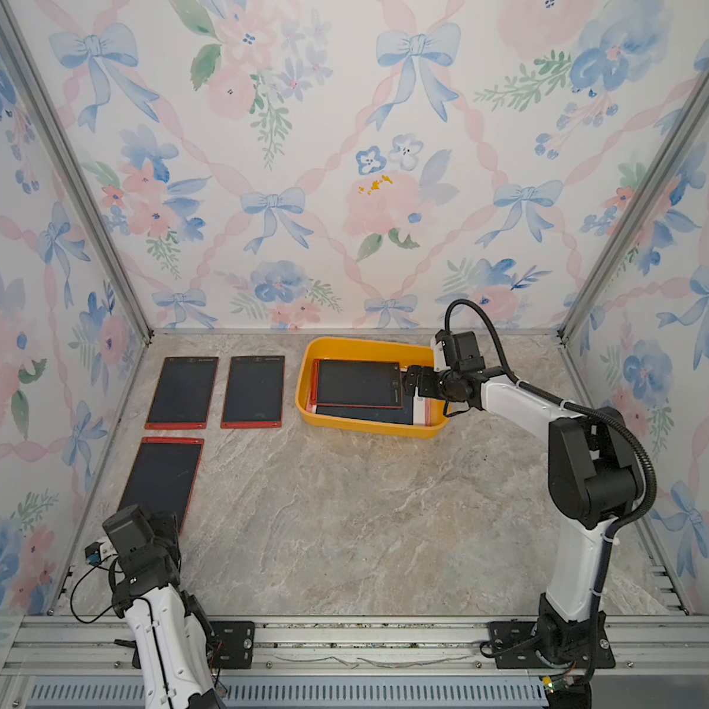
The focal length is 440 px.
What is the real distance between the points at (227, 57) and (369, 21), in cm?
25.0
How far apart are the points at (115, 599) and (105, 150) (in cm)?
82.9
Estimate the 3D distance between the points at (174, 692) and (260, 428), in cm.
61.7
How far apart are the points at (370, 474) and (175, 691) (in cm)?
57.5
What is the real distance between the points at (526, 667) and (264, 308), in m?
0.963
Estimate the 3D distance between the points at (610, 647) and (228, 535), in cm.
70.8
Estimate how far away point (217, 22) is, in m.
0.733
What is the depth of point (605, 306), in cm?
110.8
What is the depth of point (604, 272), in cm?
106.9
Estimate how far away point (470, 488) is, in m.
0.944
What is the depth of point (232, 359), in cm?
116.8
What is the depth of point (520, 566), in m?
0.845
